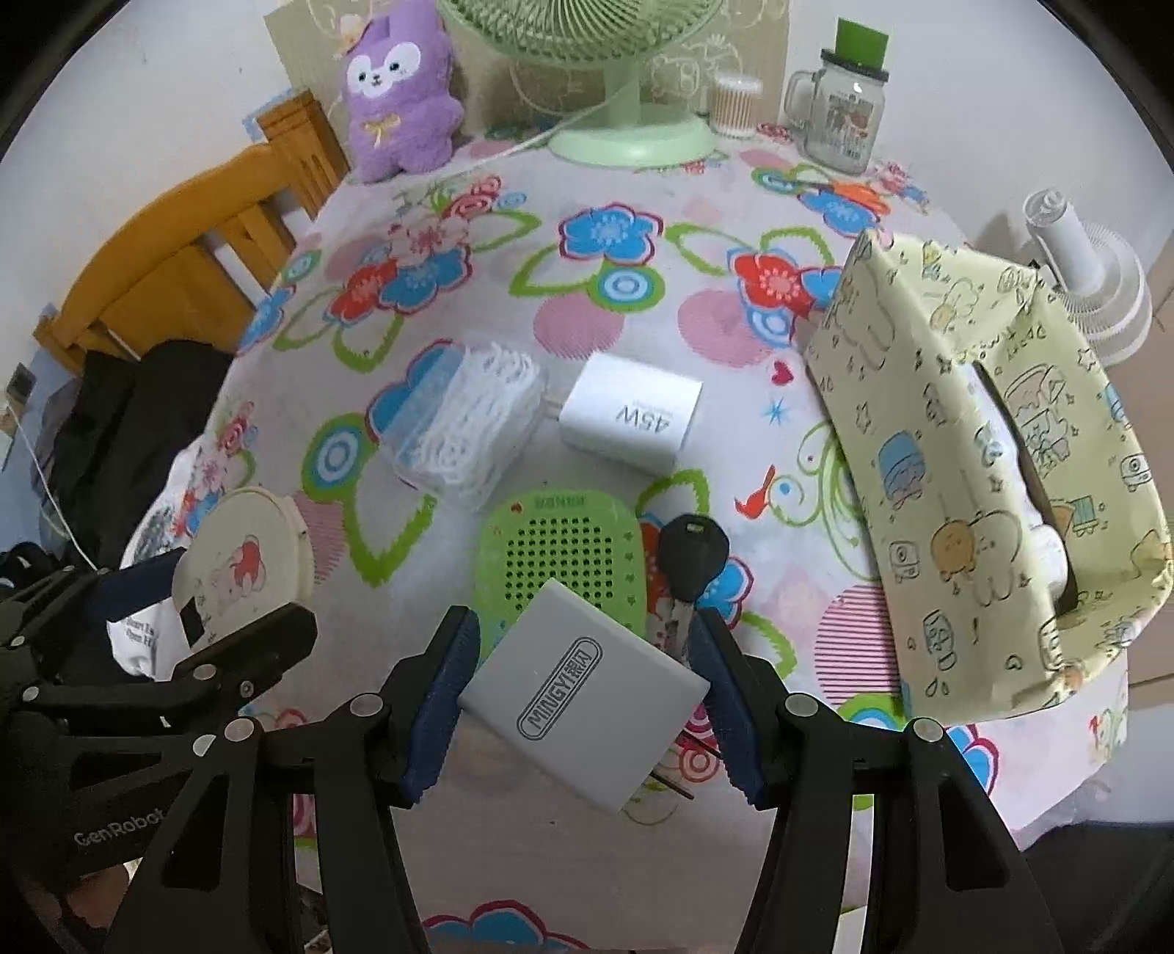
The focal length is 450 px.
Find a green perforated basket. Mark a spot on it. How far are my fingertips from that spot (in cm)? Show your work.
Where the fingertips would meet: pixel (587, 626), depth ≈ 12.9 cm
Green perforated basket: pixel (580, 538), depth ≈ 19.6 cm
Forward = object depth − fingertip depth = 19.6 − 12.9 = 6.7 cm
Right of the fingertips ≈ -0.2 cm
Down from the fingertips ≈ -2.1 cm
Distance = √(forward² + right² + down²) = √(6.7² + (-0.2)² + (-2.1)²) = 7.0 cm
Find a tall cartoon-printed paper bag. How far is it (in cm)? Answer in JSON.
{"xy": [927, 501], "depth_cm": 13.5}
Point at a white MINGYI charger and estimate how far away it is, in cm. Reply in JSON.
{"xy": [593, 704], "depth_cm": 9.1}
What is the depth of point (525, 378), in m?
0.215
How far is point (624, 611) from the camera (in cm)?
18.1
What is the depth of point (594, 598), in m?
0.185
